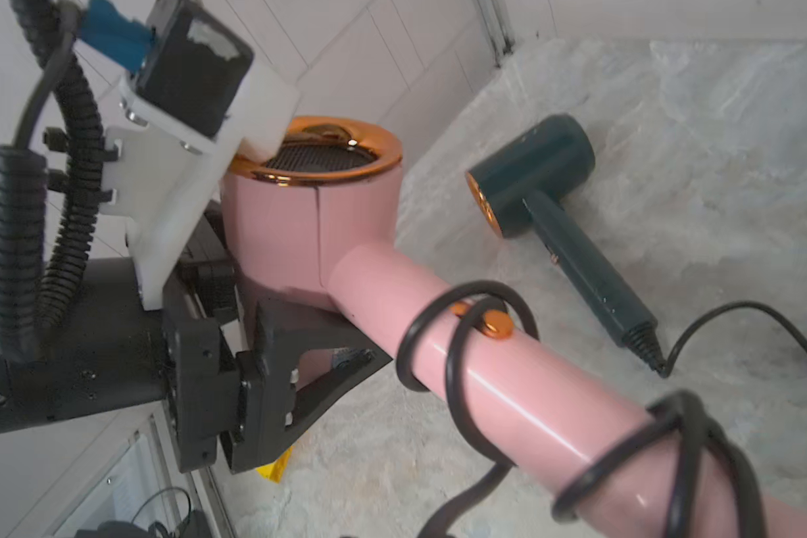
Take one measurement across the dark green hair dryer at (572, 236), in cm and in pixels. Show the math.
Physical span ~ 23.6 cm
Endpoints: (514, 140), (651, 368)
Span in pixels = sqrt((651 - 514)**2 + (368 - 140)**2) = 266 px
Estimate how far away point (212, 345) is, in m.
0.16
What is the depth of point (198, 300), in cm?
18.1
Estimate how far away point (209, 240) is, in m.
0.20
